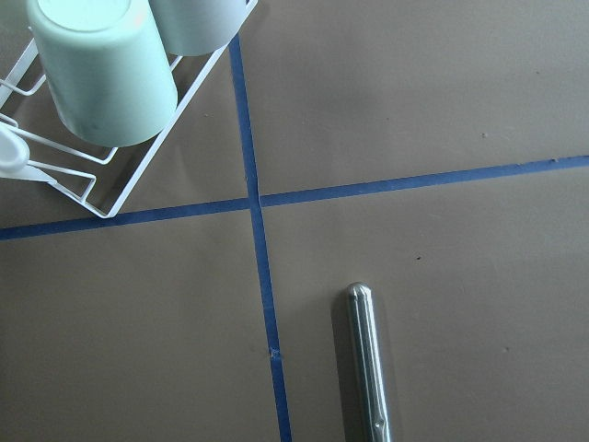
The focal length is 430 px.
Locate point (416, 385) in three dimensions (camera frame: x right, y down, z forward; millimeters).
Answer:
(107, 143, 377)

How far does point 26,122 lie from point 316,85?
24.6cm

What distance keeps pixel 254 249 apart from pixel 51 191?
17.8cm

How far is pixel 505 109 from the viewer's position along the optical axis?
370 mm

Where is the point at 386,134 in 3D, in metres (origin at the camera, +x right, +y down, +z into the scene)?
(0.079, -0.076, 0.368)

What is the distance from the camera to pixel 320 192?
369mm

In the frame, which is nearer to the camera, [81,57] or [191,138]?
[81,57]

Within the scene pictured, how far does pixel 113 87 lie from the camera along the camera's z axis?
234 millimetres

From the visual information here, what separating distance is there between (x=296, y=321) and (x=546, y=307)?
0.727 ft

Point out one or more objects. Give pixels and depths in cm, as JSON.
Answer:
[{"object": "table", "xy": [479, 304], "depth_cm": 37.7}]

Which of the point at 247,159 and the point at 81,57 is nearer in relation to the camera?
the point at 81,57

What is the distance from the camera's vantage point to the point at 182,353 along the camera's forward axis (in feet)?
1.217

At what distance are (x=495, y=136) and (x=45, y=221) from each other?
392 mm

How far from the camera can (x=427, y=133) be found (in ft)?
1.212

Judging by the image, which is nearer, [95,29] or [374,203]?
[95,29]

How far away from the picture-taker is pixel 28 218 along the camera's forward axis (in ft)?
1.187

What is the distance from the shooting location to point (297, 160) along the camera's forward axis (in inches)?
14.45

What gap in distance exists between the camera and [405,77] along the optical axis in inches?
14.43
